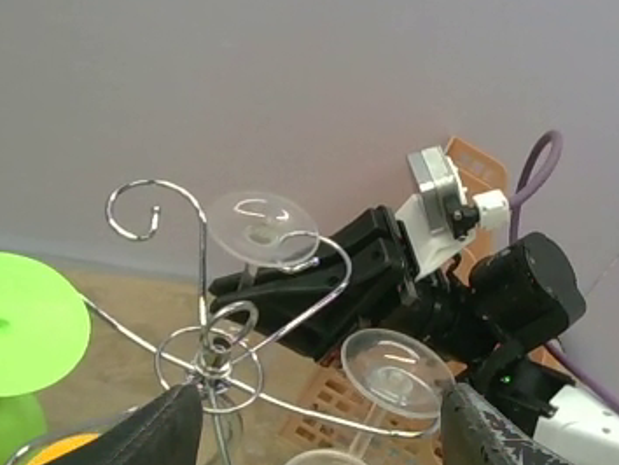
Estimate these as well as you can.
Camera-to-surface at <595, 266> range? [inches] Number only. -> 42.5
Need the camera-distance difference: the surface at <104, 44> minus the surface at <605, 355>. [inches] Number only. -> -14.2
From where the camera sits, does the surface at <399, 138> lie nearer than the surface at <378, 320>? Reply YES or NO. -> NO
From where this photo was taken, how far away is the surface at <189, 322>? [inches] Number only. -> 32.3
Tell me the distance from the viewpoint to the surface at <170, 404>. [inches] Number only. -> 5.0
